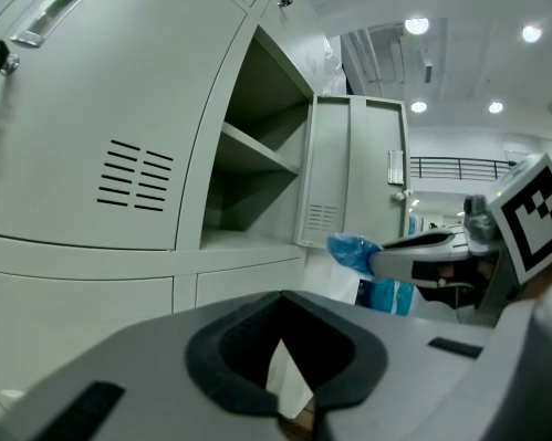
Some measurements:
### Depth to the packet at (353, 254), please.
17.5 cm

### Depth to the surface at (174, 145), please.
15.7 cm

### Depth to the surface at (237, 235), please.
43.0 cm

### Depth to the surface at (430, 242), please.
15.2 cm

